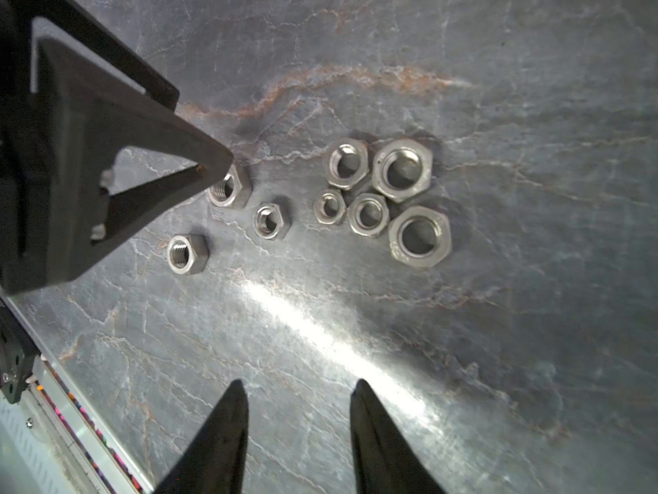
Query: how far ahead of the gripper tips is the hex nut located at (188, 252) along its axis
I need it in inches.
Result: 3.8 inches along the approach axis.
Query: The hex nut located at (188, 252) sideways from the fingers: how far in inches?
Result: Close to 2.8 inches to the left.
